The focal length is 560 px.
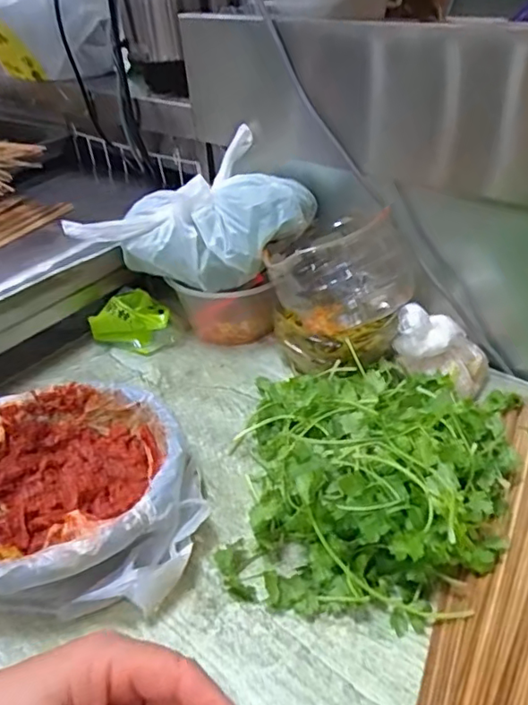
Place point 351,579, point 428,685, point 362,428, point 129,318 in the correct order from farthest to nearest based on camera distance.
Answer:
1. point 129,318
2. point 362,428
3. point 351,579
4. point 428,685

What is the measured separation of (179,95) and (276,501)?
58.2 cm

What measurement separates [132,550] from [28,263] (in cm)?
40.6

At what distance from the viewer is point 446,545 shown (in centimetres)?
42.1

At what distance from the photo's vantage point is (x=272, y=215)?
0.626m

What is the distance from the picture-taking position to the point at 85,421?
1.886 ft

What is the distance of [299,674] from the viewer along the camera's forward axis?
0.402m

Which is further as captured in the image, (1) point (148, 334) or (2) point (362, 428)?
(1) point (148, 334)

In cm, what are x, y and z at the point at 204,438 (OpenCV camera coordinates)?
(-6.3, 9.2, 60.2)

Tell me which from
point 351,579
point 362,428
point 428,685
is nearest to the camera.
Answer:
point 428,685

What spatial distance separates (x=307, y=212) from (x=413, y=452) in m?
0.328

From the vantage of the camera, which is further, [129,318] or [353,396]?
[129,318]

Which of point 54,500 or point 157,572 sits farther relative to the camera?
point 54,500

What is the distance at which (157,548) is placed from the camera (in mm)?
455

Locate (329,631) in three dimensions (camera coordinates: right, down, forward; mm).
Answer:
(50, 210, 425)

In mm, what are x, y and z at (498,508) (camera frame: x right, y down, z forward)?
(207, 137, 492)

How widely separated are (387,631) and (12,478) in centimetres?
35.5

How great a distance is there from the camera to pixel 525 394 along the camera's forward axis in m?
0.612

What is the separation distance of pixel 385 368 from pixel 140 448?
10.67 inches

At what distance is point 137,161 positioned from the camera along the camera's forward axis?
0.889m

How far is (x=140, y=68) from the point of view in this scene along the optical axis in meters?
0.779

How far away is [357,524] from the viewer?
435 mm

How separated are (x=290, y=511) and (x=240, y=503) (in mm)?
62
